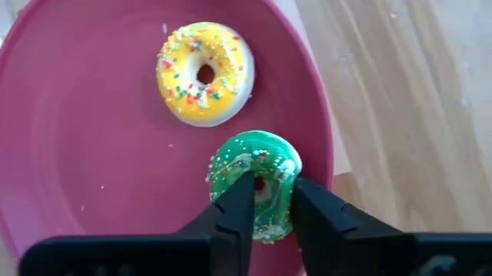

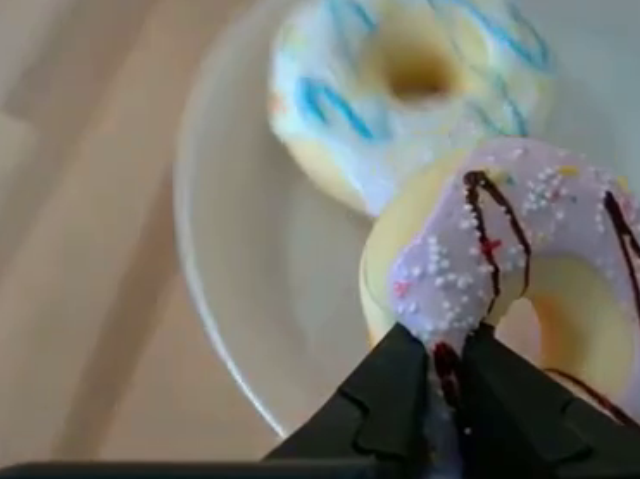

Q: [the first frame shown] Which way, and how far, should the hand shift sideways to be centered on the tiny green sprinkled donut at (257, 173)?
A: About 7 millimetres to the left, I think.
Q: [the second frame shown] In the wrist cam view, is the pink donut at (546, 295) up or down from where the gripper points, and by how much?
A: You need 8 millimetres up.
